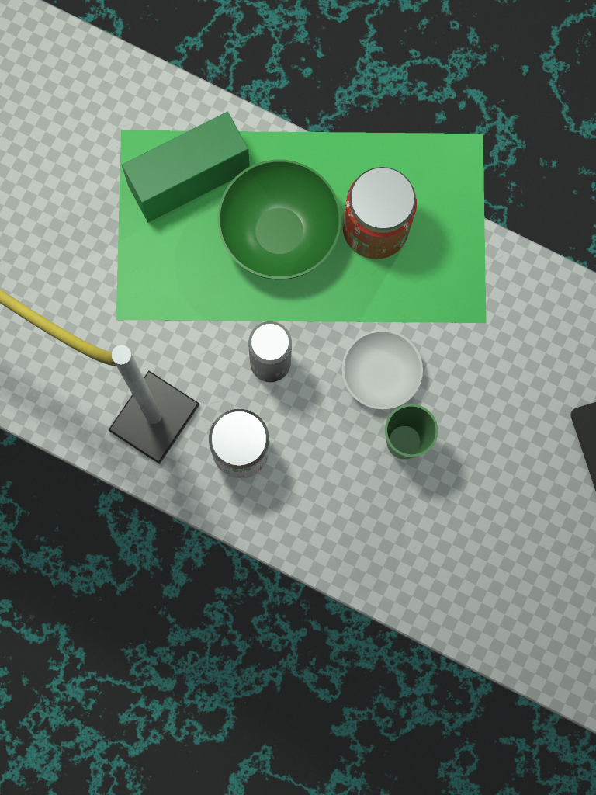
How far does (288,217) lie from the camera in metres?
1.967

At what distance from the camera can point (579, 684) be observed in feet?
6.154

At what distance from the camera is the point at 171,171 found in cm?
188.5

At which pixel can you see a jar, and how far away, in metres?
(379,213), 1.836 metres

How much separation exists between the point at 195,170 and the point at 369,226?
237mm

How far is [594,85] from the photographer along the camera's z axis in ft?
9.150

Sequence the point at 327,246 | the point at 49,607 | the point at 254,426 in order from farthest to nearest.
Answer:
the point at 49,607, the point at 327,246, the point at 254,426

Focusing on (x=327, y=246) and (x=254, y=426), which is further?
(x=327, y=246)

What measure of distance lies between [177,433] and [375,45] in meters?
1.176

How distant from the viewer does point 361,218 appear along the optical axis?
72.24 inches

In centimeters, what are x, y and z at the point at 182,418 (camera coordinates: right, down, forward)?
(-14.8, 2.7, 190.9)

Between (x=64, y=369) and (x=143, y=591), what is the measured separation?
0.785 meters

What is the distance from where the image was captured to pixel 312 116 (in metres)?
2.771

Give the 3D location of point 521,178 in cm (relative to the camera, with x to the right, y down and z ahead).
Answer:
(41.5, -40.6, 275.7)

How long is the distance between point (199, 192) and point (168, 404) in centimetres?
28.5

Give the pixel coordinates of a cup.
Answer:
(410, 431)

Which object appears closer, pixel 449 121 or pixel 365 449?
pixel 365 449

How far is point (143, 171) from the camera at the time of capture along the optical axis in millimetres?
1885

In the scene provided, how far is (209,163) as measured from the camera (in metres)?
1.888
